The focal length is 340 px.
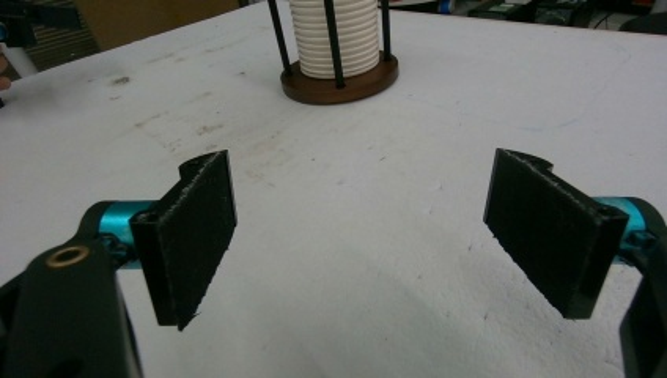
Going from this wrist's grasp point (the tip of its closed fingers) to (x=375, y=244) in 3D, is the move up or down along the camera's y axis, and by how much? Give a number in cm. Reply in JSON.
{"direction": "down", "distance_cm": 2.0}

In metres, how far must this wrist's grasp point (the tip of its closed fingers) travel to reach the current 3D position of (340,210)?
0.069

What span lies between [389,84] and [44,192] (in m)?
0.267

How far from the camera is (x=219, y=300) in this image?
14.9cm

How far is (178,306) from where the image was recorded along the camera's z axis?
0.076 metres

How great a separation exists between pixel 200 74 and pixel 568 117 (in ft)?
1.144

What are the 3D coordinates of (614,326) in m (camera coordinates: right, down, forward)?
(0.097, 0.048, 0.117)

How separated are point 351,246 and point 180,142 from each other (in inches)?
6.88

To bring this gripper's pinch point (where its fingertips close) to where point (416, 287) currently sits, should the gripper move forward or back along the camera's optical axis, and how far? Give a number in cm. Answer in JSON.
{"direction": "forward", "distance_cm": 2.8}

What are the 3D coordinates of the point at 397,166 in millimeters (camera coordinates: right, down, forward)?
(38, -13, 204)

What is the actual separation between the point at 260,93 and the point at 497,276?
0.254 metres

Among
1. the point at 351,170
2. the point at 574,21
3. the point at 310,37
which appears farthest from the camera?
the point at 574,21

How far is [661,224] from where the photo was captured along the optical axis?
0.075m

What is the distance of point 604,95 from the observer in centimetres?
23.4

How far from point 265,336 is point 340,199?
82 millimetres

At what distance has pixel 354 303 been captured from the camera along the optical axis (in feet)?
0.456

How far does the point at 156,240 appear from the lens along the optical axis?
70mm

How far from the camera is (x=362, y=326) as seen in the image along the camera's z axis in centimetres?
13.1

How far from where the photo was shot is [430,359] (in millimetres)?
118

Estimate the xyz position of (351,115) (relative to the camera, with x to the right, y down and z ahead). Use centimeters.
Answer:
(1.4, -5.5, 25.9)

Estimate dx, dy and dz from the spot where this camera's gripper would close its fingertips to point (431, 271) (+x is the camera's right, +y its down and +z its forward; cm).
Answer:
(3.3, 2.9, 3.3)

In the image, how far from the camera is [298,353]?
0.414 ft

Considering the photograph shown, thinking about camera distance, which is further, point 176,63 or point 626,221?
point 176,63

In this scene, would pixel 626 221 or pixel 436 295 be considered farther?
pixel 436 295

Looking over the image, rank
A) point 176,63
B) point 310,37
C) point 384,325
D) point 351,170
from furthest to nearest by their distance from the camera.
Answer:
point 176,63
point 310,37
point 351,170
point 384,325

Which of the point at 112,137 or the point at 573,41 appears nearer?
the point at 112,137

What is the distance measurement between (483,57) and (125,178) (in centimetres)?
31.1
